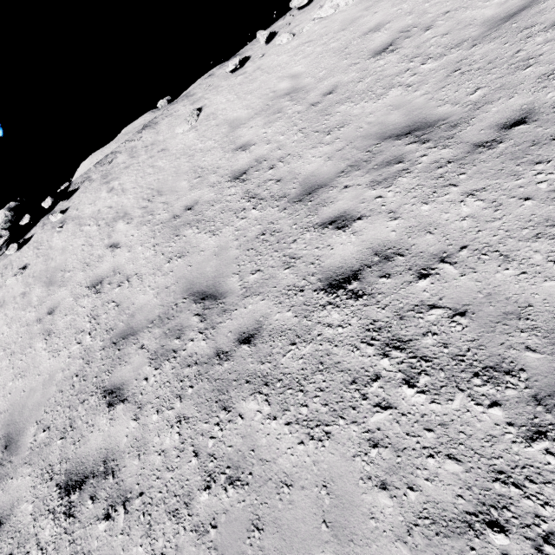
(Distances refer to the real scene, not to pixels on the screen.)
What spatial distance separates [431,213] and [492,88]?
2364mm

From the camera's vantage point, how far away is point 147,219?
7004mm

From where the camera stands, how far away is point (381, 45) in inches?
242

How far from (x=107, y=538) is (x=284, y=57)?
11137 mm

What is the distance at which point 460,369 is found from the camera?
2.14 meters

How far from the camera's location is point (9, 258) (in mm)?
9422

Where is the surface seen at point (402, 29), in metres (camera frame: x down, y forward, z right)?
(-5.40, 6.03, 2.72)

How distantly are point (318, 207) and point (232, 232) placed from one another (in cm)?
180

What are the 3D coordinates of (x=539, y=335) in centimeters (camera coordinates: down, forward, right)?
(42, 201, 190)

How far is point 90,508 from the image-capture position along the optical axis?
3.09 meters

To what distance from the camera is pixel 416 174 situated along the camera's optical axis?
365 cm

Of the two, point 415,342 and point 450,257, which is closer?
point 415,342

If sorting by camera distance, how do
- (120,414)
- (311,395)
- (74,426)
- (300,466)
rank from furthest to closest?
(74,426), (120,414), (311,395), (300,466)

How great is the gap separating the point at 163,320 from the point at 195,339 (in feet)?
3.39

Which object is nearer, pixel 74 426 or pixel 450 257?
pixel 450 257

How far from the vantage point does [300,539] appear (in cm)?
201

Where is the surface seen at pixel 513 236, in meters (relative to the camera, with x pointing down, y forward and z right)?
(-0.37, 2.52, 2.15)

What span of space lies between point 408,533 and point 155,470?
2497mm

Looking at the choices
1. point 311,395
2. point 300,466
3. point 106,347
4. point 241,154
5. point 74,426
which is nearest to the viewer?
point 300,466

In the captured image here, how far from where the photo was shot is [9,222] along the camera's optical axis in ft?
32.7

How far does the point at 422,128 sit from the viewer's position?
4.18m

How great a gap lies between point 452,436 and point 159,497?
2.77 meters

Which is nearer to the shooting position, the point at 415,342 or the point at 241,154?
the point at 415,342
